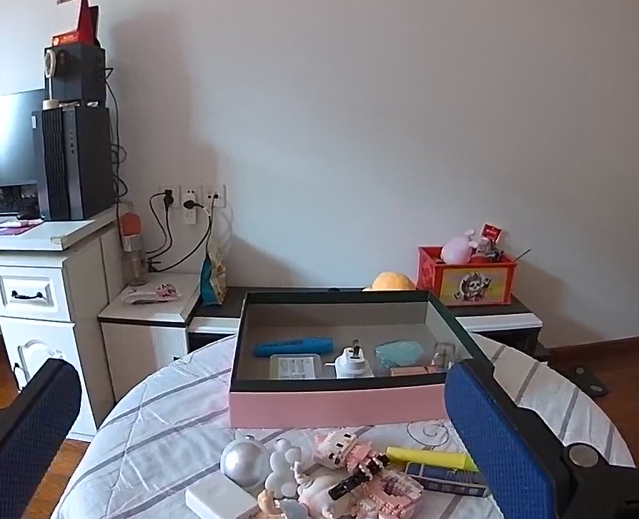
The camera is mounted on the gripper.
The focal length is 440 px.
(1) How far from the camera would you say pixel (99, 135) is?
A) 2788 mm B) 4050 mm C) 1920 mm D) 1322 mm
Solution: D)
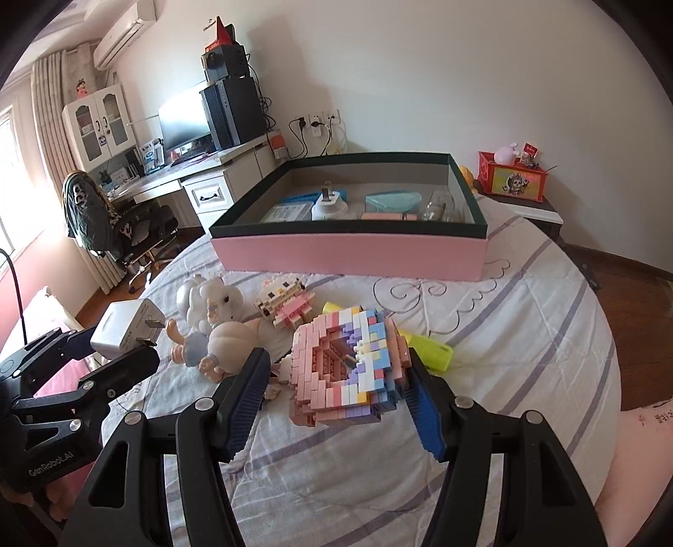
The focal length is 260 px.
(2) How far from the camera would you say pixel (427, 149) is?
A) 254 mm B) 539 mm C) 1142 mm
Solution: C)
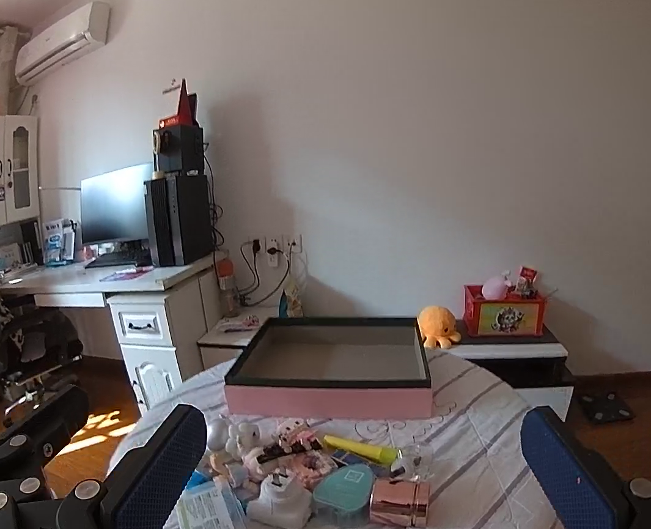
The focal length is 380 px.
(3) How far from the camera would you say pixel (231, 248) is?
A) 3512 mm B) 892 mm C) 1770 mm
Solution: C)
